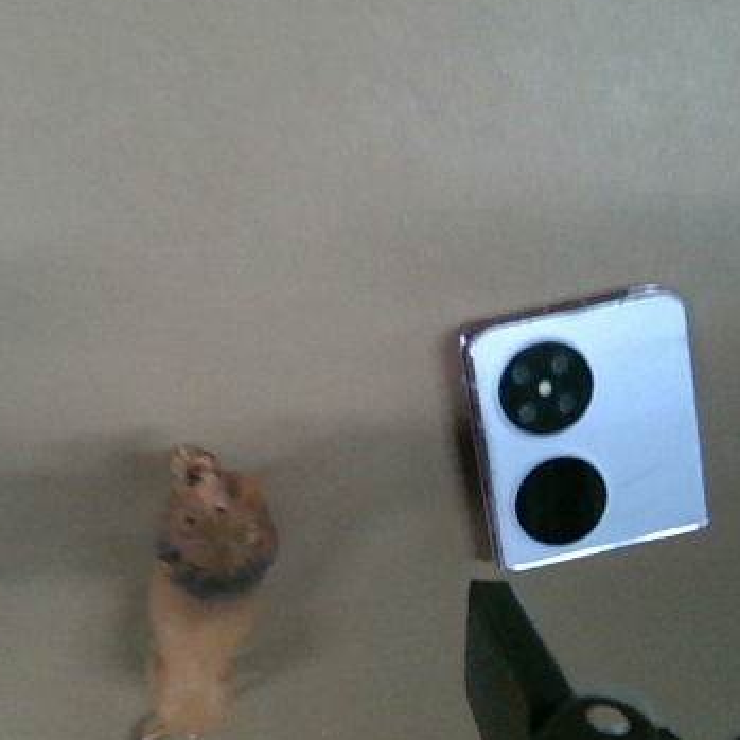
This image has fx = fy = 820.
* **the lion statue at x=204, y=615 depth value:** 9 in.
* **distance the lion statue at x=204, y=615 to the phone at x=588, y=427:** 5 in.
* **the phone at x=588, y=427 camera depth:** 10 in.
